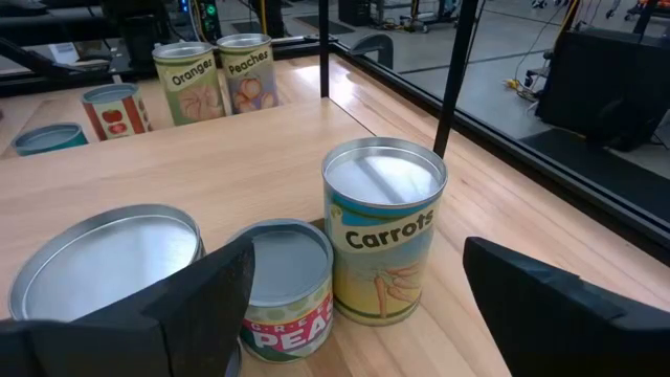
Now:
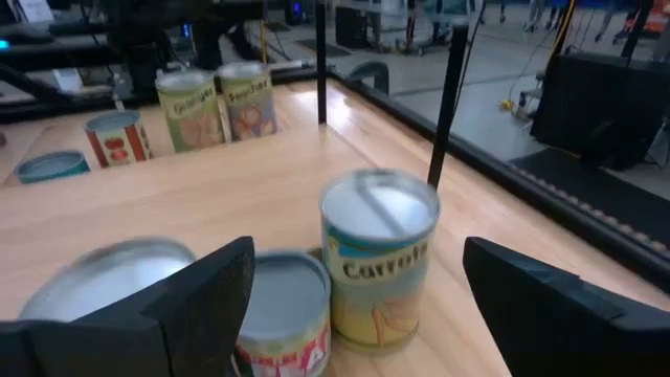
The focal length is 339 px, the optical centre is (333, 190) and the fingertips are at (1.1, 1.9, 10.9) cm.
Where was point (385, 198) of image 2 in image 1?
[390, 166]
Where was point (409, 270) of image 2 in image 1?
[414, 239]
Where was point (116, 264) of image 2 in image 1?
[115, 230]
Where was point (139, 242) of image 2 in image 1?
[138, 209]
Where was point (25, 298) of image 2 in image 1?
[20, 265]
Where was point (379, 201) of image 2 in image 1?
[384, 169]
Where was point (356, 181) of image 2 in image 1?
[360, 150]
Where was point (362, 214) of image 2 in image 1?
[367, 181]
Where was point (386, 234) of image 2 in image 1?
[391, 201]
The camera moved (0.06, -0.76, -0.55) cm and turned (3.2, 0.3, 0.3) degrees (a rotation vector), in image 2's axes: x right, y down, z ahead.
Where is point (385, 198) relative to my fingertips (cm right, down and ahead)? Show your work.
In image 1: (390, 166)
Lens distortion: small
Without the rotation = (390, 166) rotated by (-3.2, -0.3, -0.3) degrees = (388, 185)
Disparity in y = 185 - 198 = -13 px
Pixels from centre = 185 - 190 = -5 px
Depth = (focal length * move down - pixels from centre * move ahead) / disparity = (339 * (-0.76) - (-5) * (-0.55)) / (-13) = (-257.64 - 2.75) / (-13) = -260.39 / (-13) = 20.0 cm
Right of the camera = (x - centre x) * depth / focal length = (385 - 333) * 20.0 / 339 = 3.1 cm
Down from the camera = (y - centre y) * depth / focal length = (198 - 190) * 20.0 / 339 = 0.5 cm
From the fingertips = (right, down, depth) - fingertips = (3.1, 0.5, 20.0) - (1.1, 1.9, 10.9) = (2.0, -1.4, 9.1) cm
Between the fingers? no
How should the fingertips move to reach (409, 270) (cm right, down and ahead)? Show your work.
In image 1: (414, 239)
Lens distortion: small
Without the rotation = (414, 239) rotated by (-3.2, -0.3, -0.3) degrees = (413, 258)
Disparity in y = 258 - 270 = -12 px
Pixels from centre = 258 - 190 = 68 px
Depth = (focal length * move down - pixels from centre * move ahead) / disparity = (339 * (-0.76) - 68 * (-0.55)) / (-12) = (-257.64 - (-37.4)) / (-12) = -220.24 / (-12) = 18.4 cm
Right of the camera = (x - centre x) * depth / focal length = (409 - 333) * 18.4 / 339 = 4.1 cm
Down from the camera = (y - centre y) * depth / focal length = (270 - 190) * 18.4 / 339 = 4.3 cm
From the fingertips = (right, down, depth) - fingertips = (4.1, 4.3, 18.4) - (1.1, 1.9, 10.9) = (3.0, 2.4, 7.5) cm
Between the fingers? no
